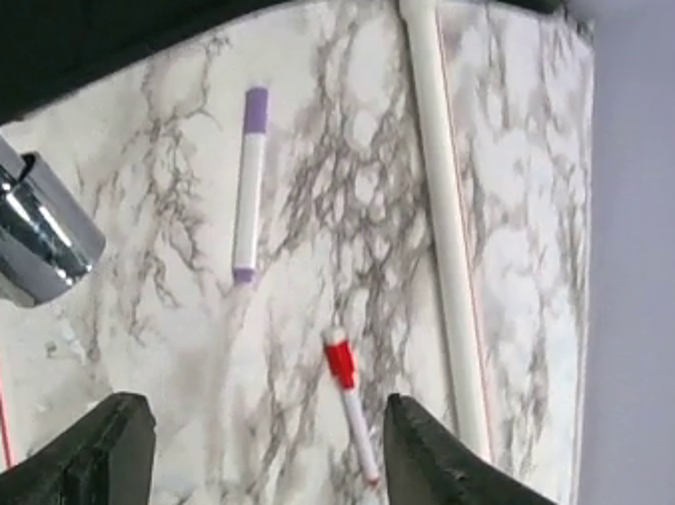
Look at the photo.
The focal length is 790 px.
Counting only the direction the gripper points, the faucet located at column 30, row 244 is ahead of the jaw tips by 5.2 centimetres.
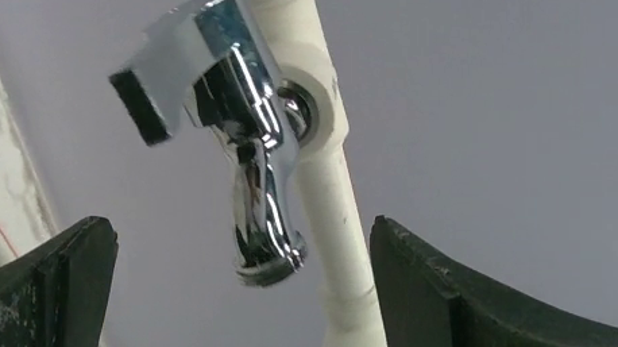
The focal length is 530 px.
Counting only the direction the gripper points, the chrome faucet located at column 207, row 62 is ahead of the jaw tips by 1.6 centimetres.
